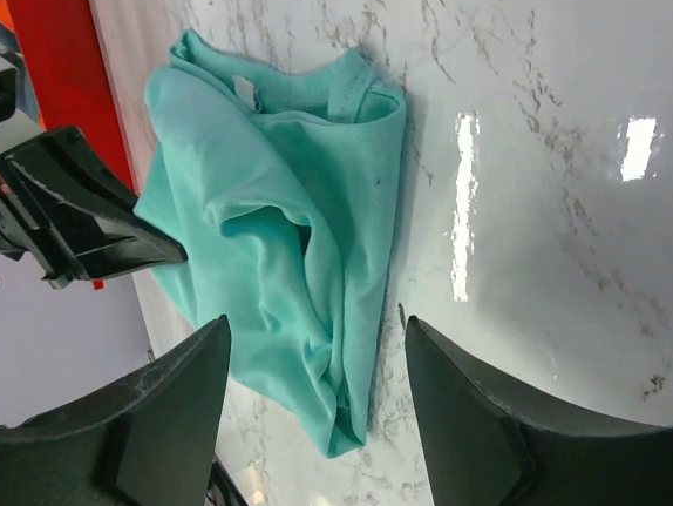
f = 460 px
Between point (587, 90) and point (446, 141), which is nearer the lens? Tell me briefly.
Closer: point (587, 90)
Give me the depth of point (150, 54). Tell me briefly.
The depth is 37.0 cm.
Which one is closer to the lens, point (328, 410) or point (591, 220), in this image? Tell me briefly.
Point (591, 220) sits closer.
In this image, is point (0, 112) over 18 cm away from the camera? Yes or no?
Yes.
